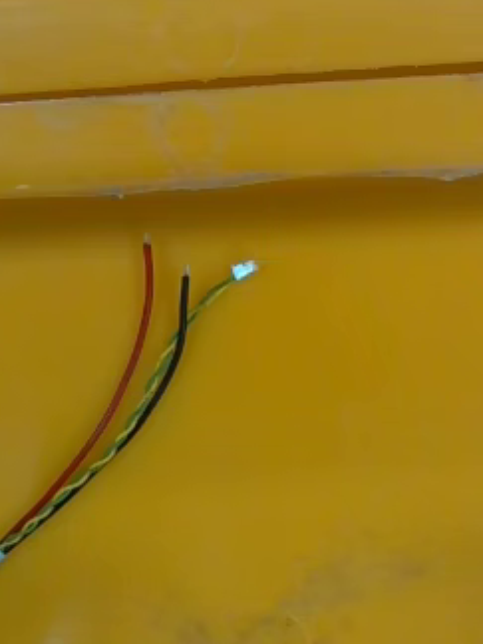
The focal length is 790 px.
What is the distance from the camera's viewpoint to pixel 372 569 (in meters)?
0.221

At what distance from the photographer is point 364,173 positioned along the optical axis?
0.136m

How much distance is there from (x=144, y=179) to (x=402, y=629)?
0.159m

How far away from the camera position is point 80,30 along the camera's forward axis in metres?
0.133

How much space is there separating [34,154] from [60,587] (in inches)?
5.53

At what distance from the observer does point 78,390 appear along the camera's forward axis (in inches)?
8.43

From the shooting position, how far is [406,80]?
0.132 metres

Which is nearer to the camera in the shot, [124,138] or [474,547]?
[124,138]

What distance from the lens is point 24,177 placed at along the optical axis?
13.9 centimetres

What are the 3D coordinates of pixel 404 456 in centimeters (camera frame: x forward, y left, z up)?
(21.4, -4.5, -3.7)

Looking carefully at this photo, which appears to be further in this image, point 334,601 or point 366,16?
point 334,601

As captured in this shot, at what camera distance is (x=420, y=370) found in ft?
0.685

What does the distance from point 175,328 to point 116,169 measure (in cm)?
7.7

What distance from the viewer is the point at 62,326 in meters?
0.211

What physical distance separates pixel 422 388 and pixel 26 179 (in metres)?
0.119

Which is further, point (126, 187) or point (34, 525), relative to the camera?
point (34, 525)

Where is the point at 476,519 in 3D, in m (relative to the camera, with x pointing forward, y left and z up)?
(0.217, -0.067, -0.056)

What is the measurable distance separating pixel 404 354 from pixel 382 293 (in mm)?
18

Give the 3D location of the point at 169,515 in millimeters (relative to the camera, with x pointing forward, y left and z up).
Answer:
(221, 20, -55)

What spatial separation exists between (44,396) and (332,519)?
87 mm

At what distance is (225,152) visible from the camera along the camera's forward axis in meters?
0.136
